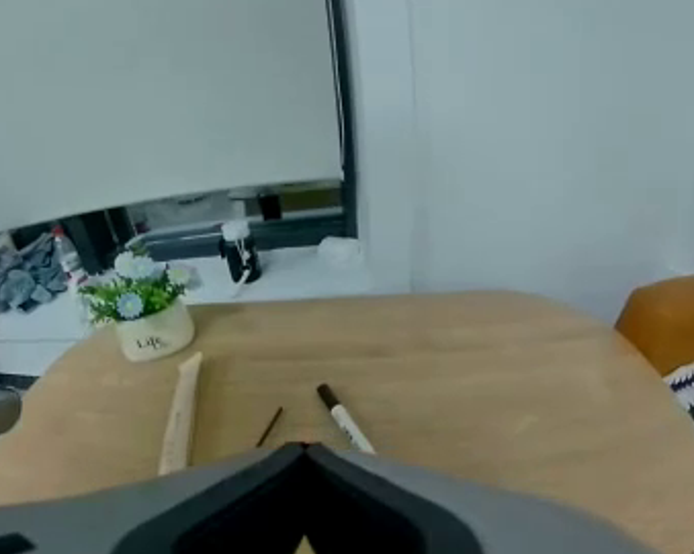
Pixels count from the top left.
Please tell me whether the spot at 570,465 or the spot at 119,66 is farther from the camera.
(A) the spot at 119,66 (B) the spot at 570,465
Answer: (A) the spot at 119,66
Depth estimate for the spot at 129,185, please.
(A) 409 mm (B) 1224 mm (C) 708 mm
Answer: (C) 708 mm
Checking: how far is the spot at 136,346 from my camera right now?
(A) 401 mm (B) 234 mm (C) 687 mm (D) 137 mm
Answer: (A) 401 mm
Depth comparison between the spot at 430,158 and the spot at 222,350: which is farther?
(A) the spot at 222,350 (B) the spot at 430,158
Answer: (B) the spot at 430,158
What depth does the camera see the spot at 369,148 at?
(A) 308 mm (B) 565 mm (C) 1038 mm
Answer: (B) 565 mm
